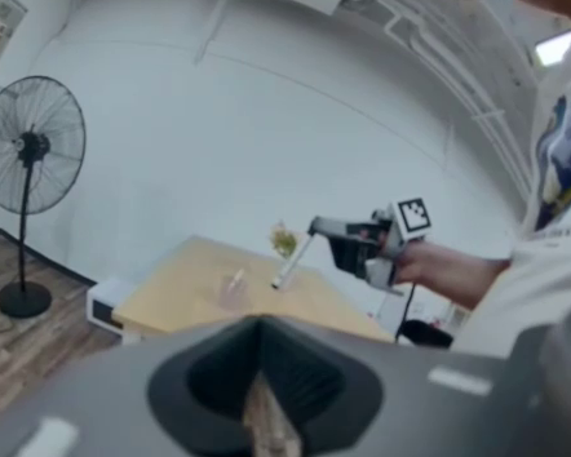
As seen in the photo, which lies farther from the camera: the spot at 284,91 or the spot at 399,302?

The spot at 399,302

As seen in the photo, which lies farther from the camera: the spot at 393,65 or the spot at 211,240?

The spot at 393,65

Report the depth value at the spot at 384,118. Give it in feet.

5.1 feet

Is the gap between the camera and the spot at 327,202 smaller than 3.6 feet?

No

How far does the spot at 211,240 sit from the spot at 399,302, in feet?

5.6 feet

Report the depth value at the spot at 344,47. Give it in feet.

4.5 feet

Measure the spot at 384,118 to the spot at 344,47, straight line. Give it in feet.

2.5 feet

